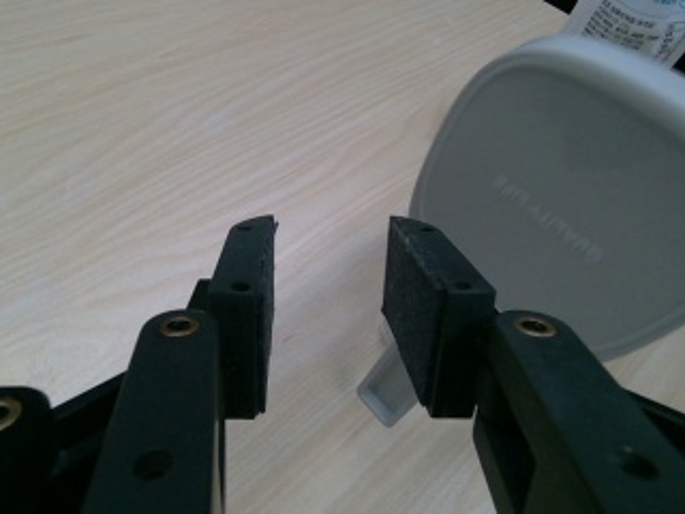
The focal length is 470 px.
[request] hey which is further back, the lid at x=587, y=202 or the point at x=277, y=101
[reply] the point at x=277, y=101
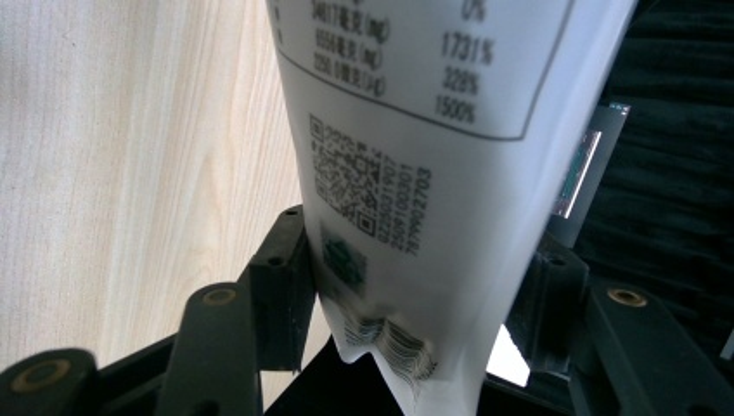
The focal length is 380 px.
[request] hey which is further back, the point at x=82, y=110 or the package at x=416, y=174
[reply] the point at x=82, y=110
